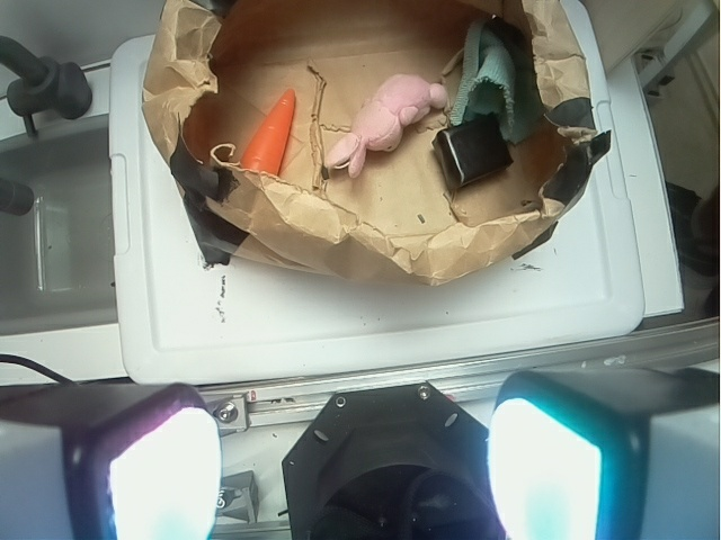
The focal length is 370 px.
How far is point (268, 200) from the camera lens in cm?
17.1

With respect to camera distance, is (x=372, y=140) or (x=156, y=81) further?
(x=372, y=140)

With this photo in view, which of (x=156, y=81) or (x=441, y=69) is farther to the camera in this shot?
(x=441, y=69)

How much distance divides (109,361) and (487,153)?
0.332 meters

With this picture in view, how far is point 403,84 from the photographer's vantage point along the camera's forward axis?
0.266 m

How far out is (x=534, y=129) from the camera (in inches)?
10.94

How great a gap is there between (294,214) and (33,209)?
286 millimetres

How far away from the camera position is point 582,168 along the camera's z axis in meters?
0.172

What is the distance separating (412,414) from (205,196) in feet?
0.628

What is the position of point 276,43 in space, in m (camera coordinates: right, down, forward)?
(-0.054, -0.191, 0.296)

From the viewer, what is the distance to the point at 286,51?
0.299m

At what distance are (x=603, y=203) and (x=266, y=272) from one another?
0.276 m

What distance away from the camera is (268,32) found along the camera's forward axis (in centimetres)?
28.7

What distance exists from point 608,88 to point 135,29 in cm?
41.5

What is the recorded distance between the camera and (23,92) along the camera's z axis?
0.903 feet

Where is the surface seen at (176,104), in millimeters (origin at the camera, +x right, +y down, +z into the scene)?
(-86, -89, 188)

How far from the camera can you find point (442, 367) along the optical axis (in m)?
0.282

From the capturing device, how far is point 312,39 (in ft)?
0.975

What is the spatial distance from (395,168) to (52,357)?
32.0 cm

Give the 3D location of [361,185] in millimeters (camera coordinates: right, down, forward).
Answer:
(15, -71, 293)
